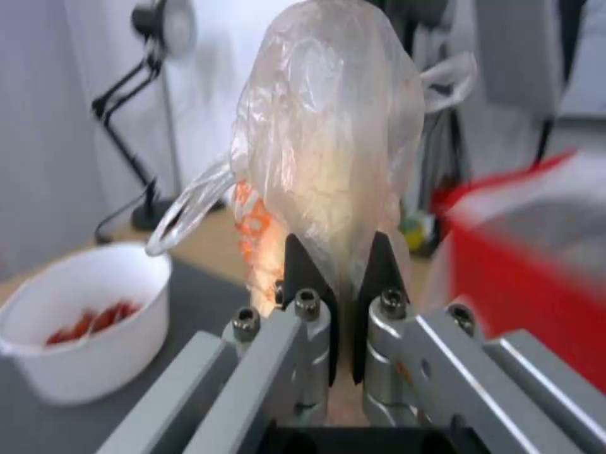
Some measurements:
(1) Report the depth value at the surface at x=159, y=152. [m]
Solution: Roughly 1.05 meters.
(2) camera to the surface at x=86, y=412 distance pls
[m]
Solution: Roughly 0.46 meters.
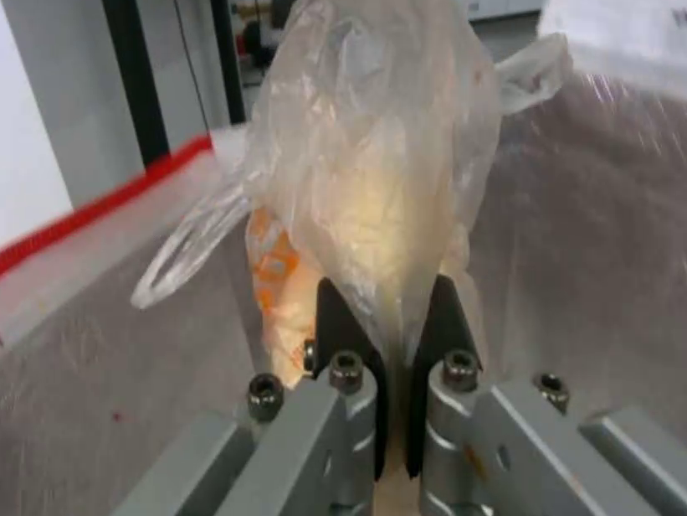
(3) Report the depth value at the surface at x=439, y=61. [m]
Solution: Roughly 0.13 meters.
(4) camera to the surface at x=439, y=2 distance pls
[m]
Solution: Roughly 0.13 meters.
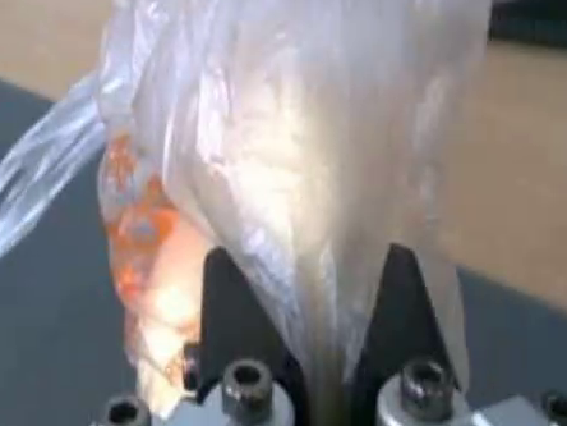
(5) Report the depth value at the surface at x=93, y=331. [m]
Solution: Roughly 0.23 meters.
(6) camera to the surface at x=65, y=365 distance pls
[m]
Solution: Roughly 0.23 meters.
